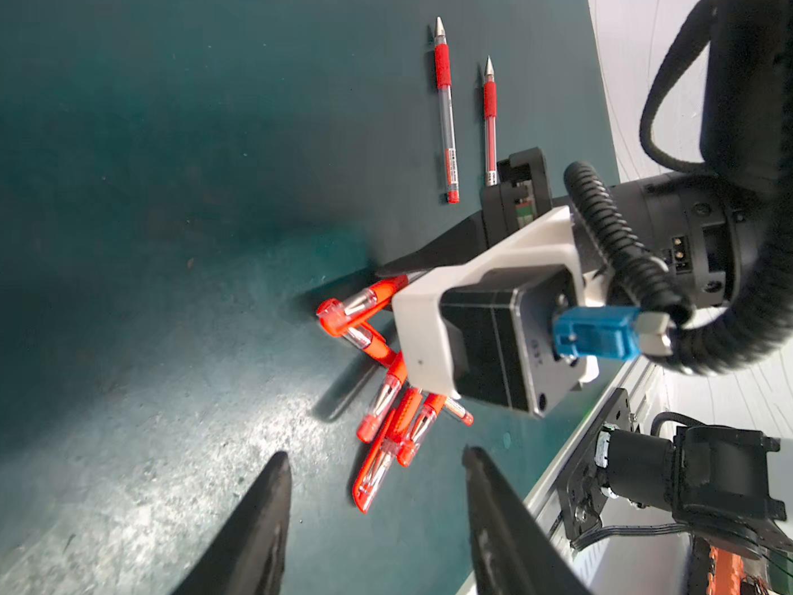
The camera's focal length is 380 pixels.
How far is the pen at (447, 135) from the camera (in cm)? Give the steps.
True size ≈ 13.5 cm
Edges: (438, 17), (453, 203)
Size in pixels = √((453 - 438)² + (203 - 17)²) = 187 px
Distance = focal length × true size / size in pixels = 380 × 13.5 / 187 = 27.4 cm
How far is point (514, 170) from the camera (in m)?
0.164
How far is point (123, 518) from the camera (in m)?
0.141
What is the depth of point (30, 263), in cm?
13.0
